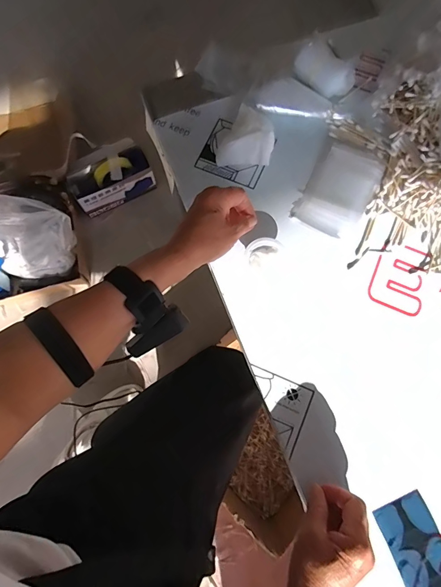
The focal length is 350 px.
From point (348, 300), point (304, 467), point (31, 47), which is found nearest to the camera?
point (304, 467)

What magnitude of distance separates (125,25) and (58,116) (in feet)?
1.165

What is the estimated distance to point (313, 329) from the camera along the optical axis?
0.439 meters

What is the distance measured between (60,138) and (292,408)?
1.010 meters

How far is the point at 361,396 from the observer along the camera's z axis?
43.1 centimetres

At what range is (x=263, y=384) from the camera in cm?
43.3

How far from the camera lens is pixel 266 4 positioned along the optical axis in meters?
1.385

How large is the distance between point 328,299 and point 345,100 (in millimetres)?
312

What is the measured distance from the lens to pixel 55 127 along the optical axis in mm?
1042

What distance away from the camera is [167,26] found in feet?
3.728

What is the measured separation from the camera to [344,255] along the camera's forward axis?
1.540 feet

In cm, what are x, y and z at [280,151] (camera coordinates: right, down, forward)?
(8.6, -20.4, 50.6)

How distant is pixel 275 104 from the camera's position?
522 mm

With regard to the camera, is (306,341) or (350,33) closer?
(306,341)

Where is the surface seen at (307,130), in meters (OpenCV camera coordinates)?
(0.125, -0.235, 0.509)

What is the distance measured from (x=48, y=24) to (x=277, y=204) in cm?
100.5

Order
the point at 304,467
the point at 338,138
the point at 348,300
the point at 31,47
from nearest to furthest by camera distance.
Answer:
the point at 304,467 < the point at 348,300 < the point at 338,138 < the point at 31,47

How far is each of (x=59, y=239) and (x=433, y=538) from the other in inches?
32.35

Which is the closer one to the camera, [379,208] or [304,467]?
[304,467]

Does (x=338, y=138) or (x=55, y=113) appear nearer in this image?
(x=338, y=138)

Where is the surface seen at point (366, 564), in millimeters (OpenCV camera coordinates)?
(132, 244, 318)

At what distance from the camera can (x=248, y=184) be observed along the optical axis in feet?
1.634

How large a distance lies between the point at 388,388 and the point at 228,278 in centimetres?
23.9
